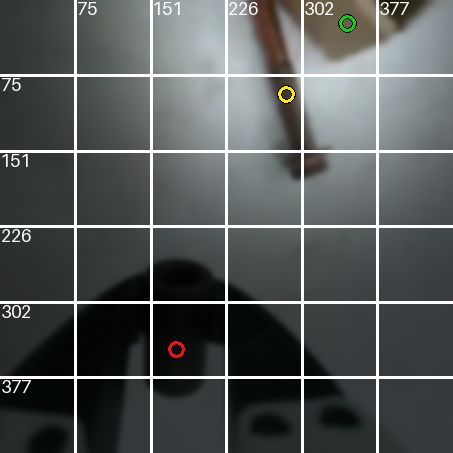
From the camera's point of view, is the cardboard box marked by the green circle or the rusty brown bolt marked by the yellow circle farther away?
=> The rusty brown bolt.
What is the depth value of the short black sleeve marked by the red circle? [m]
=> Approx. 0.120 meters.
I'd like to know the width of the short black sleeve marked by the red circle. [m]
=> Approx. 0.019 meters.
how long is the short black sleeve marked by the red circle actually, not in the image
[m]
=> Approx. 0.040 meters.
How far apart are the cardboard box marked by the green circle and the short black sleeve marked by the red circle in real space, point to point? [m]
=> Approx. 0.121 meters.
